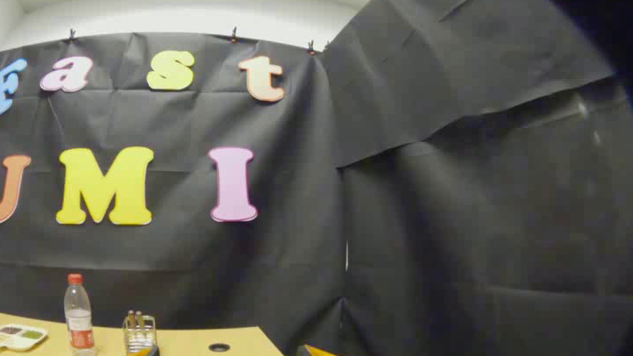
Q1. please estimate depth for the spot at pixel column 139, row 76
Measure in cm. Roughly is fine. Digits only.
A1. 92

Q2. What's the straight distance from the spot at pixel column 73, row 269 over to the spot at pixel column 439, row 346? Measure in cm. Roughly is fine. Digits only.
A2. 117

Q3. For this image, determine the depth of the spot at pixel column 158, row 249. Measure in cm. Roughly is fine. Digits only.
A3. 80

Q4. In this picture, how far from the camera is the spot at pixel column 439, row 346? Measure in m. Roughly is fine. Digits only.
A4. 0.57

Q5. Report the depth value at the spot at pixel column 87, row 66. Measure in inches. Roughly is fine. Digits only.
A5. 32

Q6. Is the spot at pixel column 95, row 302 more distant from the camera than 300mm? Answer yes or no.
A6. Yes.

